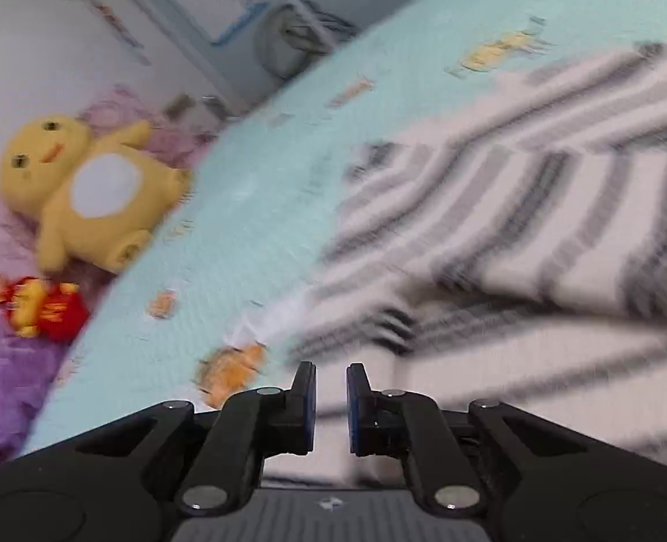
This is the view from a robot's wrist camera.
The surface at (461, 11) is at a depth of 25.5 inches.
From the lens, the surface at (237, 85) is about 89.9 inches away.
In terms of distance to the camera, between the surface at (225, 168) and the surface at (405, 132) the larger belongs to the surface at (225, 168).
